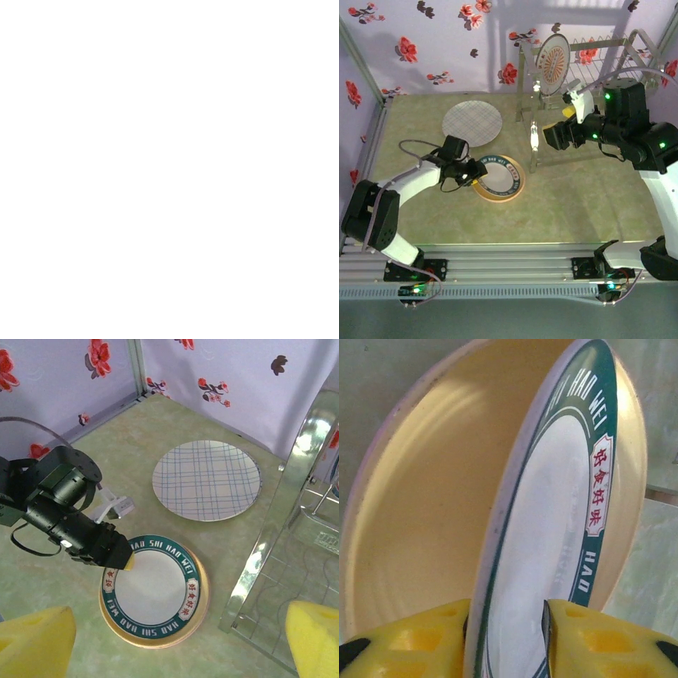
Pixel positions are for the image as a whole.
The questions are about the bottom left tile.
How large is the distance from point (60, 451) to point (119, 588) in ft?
0.91

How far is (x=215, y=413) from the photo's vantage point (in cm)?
78.1

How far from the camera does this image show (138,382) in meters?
0.93

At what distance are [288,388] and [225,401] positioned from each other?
7.30 inches

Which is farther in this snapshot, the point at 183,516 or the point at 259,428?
the point at 259,428

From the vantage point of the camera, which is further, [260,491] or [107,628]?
[260,491]

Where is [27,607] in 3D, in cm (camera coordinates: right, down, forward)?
(-27.6, 19.2, 53.4)

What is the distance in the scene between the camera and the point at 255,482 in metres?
0.64

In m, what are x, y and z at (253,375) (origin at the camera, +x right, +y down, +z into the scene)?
(0.191, -0.304, 0.621)

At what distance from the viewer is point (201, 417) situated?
82.2cm

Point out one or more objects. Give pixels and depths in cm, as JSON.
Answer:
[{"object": "dish rack", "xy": [298, 476], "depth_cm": 21.9}]

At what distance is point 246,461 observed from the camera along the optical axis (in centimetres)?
68.0

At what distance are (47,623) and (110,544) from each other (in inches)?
14.19

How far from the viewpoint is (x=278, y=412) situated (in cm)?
63.0

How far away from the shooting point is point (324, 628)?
0.07 meters

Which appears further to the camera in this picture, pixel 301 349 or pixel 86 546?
pixel 301 349

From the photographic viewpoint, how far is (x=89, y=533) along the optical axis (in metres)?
0.41

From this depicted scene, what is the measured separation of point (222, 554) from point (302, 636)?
1.616 feet
